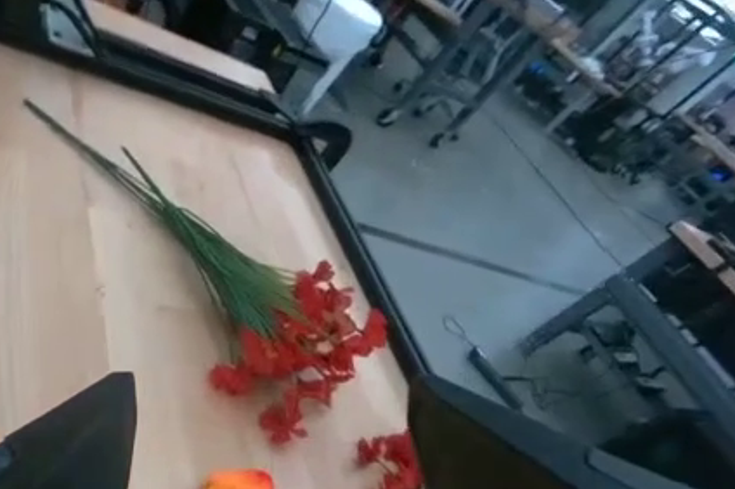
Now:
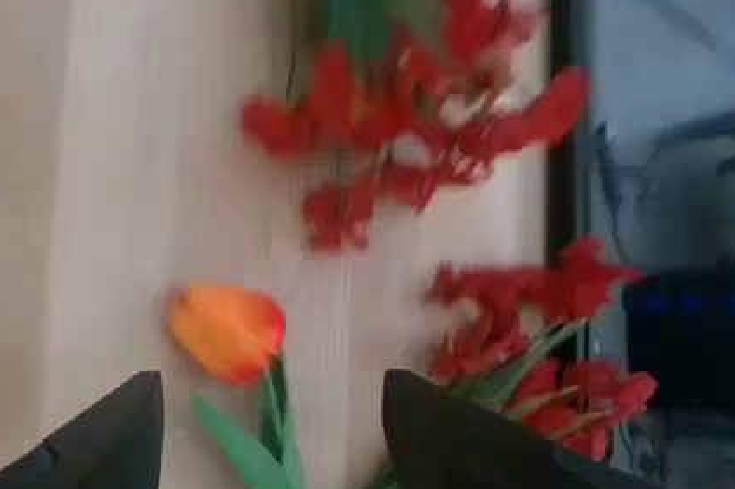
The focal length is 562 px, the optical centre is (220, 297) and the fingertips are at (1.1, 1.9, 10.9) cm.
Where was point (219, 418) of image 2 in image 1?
out of view
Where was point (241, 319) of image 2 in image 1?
[248, 481]
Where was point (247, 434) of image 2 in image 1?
out of view
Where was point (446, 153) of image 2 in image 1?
[328, 368]
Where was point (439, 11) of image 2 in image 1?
[295, 302]
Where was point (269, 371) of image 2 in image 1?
out of view
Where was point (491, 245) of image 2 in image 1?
[384, 418]
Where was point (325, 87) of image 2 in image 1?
[250, 352]
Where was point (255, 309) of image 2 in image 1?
[254, 475]
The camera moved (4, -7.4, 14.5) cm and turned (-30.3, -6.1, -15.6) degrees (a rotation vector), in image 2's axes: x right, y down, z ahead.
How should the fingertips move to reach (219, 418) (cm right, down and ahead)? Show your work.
Same point in image 1: out of view, so can't triangulate
Estimated depth ≈ 21.3 cm
Right of the camera = (x - centre x) * depth / focal length = (219 - 220) * 21.3 / 562 = 0.0 cm
Down from the camera = (y - centre y) * depth / focal length = (418 - 297) * 21.3 / 562 = 4.6 cm
Offset = (right, down, depth) - fingertips = (0.0, 4.6, 21.3) - (1.1, 1.9, 10.9) = (-1.1, 2.7, 10.4) cm
Would the fingertips close on that exact spot? no
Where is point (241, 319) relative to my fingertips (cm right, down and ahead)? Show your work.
Same point in image 1: (248, 481)
Lens distortion: small
Without the rotation = (248, 481) rotated by (30.3, 6.1, 15.6) degrees = (298, 189)
Shift in y = 189 - 319 = -130 px
Pixels from centre = 189 - 297 = -108 px
Depth = (focal length * move down - pixels from centre * move ahead) / shift = (562 * (-7.4) - (-108) * 14.5) / (-130) = (-4158.8 - (-1566)) / (-130) = -2592.8 / (-130) = 19.9 cm
Right of the camera = (x - centre x) * depth / focal length = (241 - 220) * 19.9 / 562 = 0.7 cm
Down from the camera = (y - centre y) * depth / focal length = (319 - 297) * 19.9 / 562 = 0.8 cm
Offset = (right, down, depth) - fingertips = (0.7, 0.8, 19.9) - (1.1, 1.9, 10.9) = (-0.4, -1.1, 9.0) cm
Would the fingertips close on that exact spot? no
